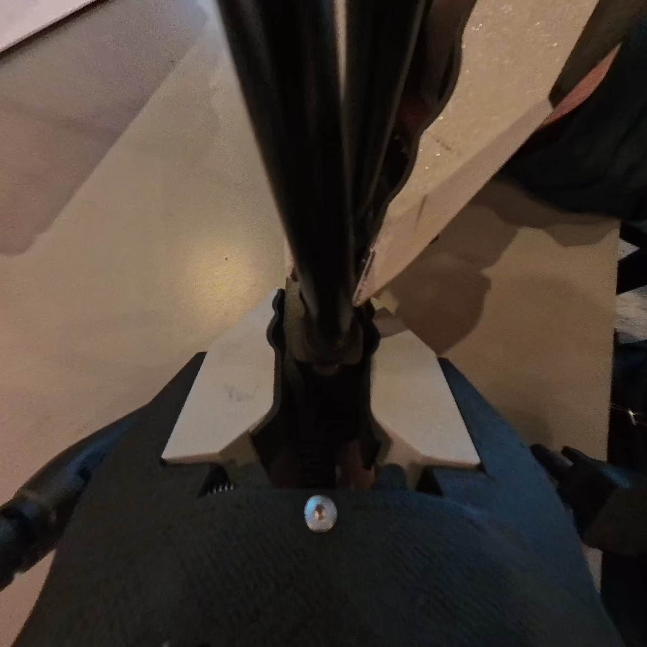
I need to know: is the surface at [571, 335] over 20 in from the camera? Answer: No
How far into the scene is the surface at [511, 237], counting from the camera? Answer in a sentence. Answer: The camera sees the surface at [511, 237] at a depth of 7.4 in.
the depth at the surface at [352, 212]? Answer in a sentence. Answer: Seen from the camera, the surface at [352, 212] lies at a depth of 2.4 in.
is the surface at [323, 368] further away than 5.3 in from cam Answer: No
